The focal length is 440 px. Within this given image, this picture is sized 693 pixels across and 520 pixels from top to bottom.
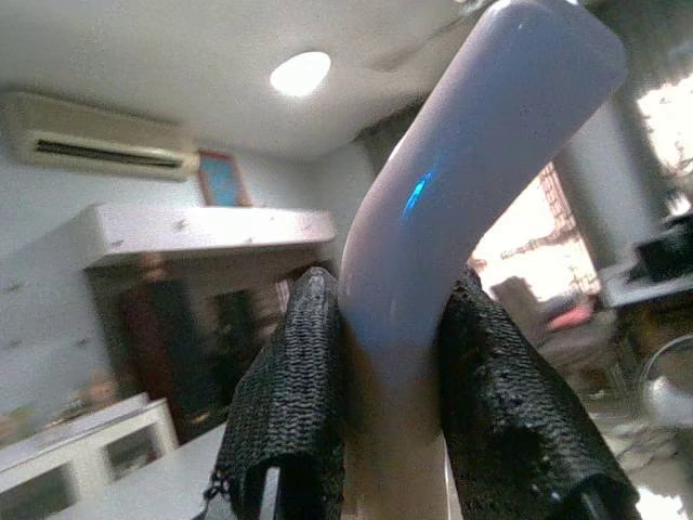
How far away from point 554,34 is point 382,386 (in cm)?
6.1

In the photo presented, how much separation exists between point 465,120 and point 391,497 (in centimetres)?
7.3

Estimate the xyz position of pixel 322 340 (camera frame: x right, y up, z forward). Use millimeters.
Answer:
(-3, -12, 65)

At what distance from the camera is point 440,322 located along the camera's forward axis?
0.243ft

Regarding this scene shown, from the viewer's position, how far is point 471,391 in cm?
6.2

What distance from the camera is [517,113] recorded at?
0.217 feet

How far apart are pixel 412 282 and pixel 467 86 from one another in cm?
3.2

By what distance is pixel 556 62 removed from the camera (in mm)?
65

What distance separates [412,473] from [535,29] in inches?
3.12

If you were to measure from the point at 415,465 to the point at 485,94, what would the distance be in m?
0.067

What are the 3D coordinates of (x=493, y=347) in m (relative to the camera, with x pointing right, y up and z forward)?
(0.022, -0.013, 0.065)

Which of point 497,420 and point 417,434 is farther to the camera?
point 417,434

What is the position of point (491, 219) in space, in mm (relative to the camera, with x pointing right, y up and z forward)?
(24, 6, 72)

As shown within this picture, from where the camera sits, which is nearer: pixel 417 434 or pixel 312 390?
pixel 312 390

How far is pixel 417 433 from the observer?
0.261 feet

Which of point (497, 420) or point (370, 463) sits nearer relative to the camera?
point (497, 420)

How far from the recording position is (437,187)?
68 mm

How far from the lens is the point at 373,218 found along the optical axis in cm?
7.3

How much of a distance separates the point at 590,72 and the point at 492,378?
0.048 meters

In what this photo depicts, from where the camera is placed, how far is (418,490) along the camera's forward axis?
0.285 ft

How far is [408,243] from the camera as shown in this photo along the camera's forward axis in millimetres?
69
